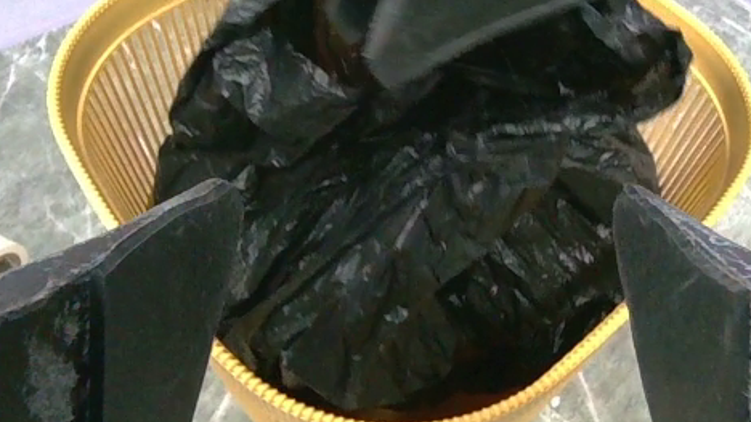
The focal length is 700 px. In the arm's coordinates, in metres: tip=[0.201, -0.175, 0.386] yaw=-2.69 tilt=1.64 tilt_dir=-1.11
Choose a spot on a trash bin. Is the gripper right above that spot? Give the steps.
Trash bin: pixel (135, 40)
Spot straight below the gripper: (397, 381)
Error right in the image ≈ -0.126 m
Error up in the image ≈ 0.140 m
Image right, in the arm's axes = (cos(yaw), sin(yaw)) = (cos(-2.69), sin(-2.69)) = (-0.900, -0.436)
Image up, in the arm's axes = (-sin(yaw), cos(yaw)) = (0.436, -0.900)
Move = error right · image right + error up · image up = -0.126 · (-0.900, -0.436) + 0.140 · (0.436, -0.900) = (0.174, -0.071) m
Goal = tip + move = (0.201, -0.175) + (0.174, -0.071) = (0.375, -0.246) m
Length of the move = √(0.174² + (-0.071)²) = 0.188 m
Lined up (within 0.02 m)? 0.188 ≥ 0.02, so no
